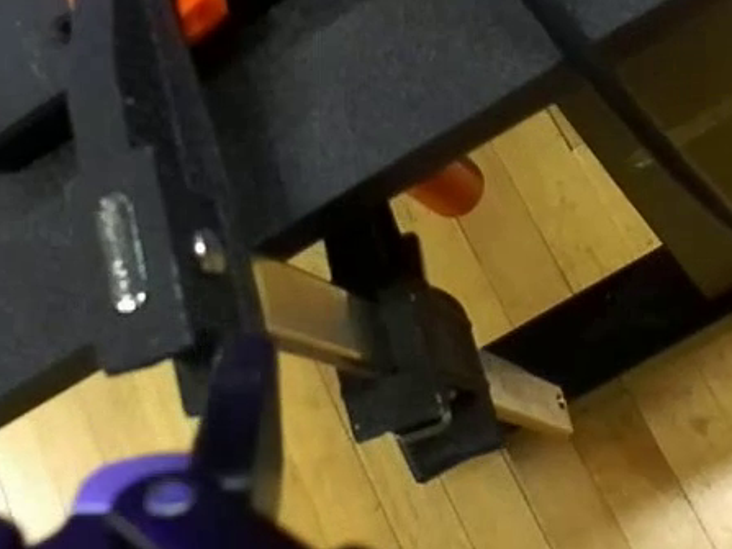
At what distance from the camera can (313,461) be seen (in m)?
1.06

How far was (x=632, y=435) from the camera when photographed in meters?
0.96

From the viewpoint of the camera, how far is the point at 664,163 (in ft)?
0.74

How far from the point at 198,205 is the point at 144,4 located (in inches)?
1.61

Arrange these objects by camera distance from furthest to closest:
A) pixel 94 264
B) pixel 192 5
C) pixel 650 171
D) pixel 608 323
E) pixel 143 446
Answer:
pixel 143 446, pixel 608 323, pixel 650 171, pixel 192 5, pixel 94 264

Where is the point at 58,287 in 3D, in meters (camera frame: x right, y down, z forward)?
(-0.062, 0.003, 0.240)

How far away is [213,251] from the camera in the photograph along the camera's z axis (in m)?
0.19

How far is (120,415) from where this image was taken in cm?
114.4

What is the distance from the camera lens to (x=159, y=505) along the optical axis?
0.367 ft

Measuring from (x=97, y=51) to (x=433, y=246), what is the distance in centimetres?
86.6

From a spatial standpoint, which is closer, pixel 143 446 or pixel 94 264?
pixel 94 264

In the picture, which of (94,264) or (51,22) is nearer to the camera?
(94,264)

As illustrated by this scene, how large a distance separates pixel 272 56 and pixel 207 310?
0.223 feet

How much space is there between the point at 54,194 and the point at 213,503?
5.76 inches

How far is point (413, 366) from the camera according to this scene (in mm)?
264

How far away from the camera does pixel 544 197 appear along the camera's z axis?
1024 millimetres

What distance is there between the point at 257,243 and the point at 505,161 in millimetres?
834

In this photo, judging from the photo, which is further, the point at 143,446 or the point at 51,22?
the point at 143,446

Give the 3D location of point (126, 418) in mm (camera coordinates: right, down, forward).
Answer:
(-227, 136, 1141)

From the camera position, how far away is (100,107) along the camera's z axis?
0.626 ft

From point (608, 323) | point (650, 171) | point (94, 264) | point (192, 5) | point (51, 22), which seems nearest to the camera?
point (94, 264)

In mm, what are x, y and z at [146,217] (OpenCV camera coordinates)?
(-33, -9, 182)

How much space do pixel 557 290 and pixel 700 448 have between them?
0.565ft
